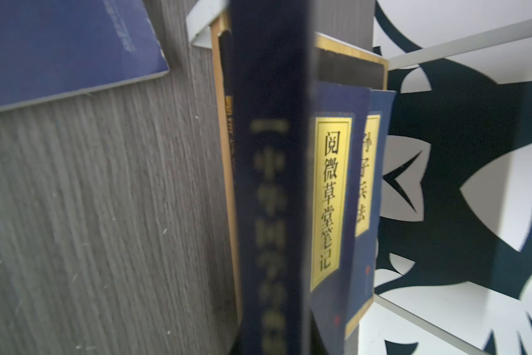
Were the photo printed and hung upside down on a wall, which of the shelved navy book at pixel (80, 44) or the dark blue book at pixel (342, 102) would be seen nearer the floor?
the shelved navy book

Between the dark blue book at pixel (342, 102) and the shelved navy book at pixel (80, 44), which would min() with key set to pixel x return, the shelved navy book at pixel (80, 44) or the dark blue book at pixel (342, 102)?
the shelved navy book

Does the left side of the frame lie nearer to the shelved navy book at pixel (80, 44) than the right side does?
yes

